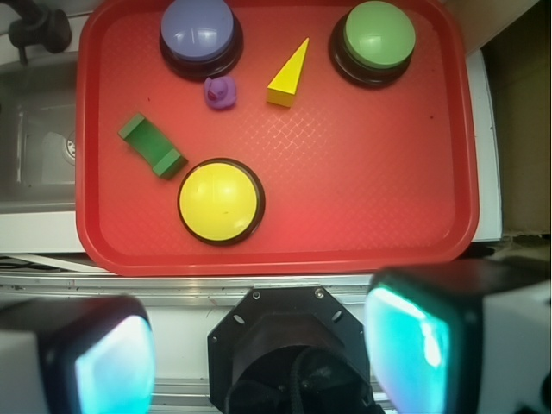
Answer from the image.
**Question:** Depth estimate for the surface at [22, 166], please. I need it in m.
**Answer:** 0.352 m from the camera.

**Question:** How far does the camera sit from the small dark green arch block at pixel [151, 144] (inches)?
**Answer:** It's roughly 10.9 in from the lens.

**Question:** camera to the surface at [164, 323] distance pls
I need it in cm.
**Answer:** Its depth is about 28.3 cm.

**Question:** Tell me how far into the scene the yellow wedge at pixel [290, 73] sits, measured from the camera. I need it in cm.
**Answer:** The yellow wedge at pixel [290, 73] sits about 25.8 cm away.

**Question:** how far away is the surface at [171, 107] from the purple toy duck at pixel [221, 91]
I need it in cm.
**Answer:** The distance is about 6.0 cm.

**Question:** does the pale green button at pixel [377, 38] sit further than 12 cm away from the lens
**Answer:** Yes

